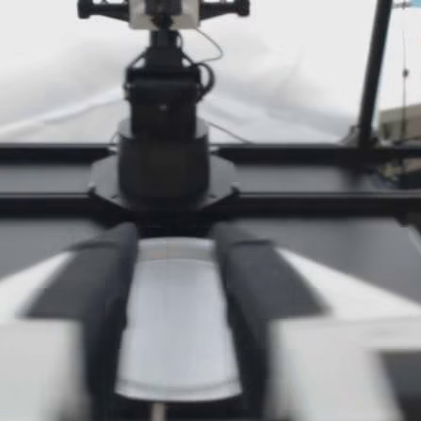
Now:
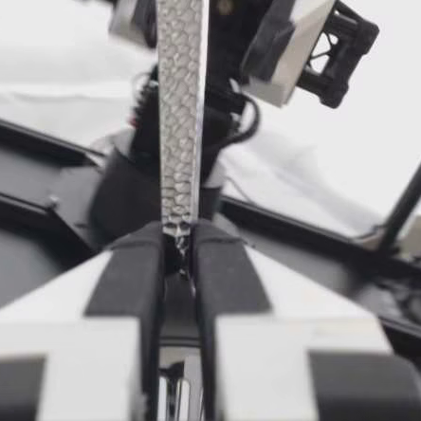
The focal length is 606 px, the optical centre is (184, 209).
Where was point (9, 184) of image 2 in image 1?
[58, 186]
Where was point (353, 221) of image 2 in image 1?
[333, 129]
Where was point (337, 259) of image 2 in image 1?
[329, 164]
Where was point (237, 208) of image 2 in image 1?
[235, 150]
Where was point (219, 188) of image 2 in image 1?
[206, 135]
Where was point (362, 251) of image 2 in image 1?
[348, 151]
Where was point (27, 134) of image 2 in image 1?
[59, 147]
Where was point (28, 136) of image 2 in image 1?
[61, 148]
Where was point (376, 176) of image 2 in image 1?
[343, 87]
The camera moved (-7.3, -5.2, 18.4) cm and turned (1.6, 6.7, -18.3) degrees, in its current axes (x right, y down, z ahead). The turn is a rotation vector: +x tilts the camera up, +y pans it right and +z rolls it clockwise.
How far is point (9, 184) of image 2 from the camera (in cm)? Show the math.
Match in image 1: (58, 186)
Lens distortion: small
Corrected for the turn = (58, 186) rotated by (-1.6, -6.7, 18.3) degrees = (-5, 151)
Shift in y = 151 − 184 = -33 px
Pixels from centre = 151 − 209 = -58 px
Depth = (focal length × move down − pixels from centre × move ahead) ÷ shift = (606 × (-5.2) − (-58) × 18.4) ÷ (-33) = (-3151.2 − (-1067.2)) ÷ (-33) = -2084 ÷ (-33) = 63.2 cm
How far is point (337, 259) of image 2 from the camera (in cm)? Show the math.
Match in image 1: (329, 164)
Lens distortion: small
Corrected for the turn = (329, 164) rotated by (-1.6, -6.7, 18.3) degrees = (261, 217)
Shift in x = 261 − 337 = -76 px
Pixels from centre = 261 − 184 = 77 px
Depth = (focal length × move right − pixels from centre × move ahead) ÷ shift = (606 × (-7.3) − 77 × 18.4) ÷ (-76) = (-4423.8 − 1416.8) ÷ (-76) = -5840.6 ÷ (-76) = 76.9 cm
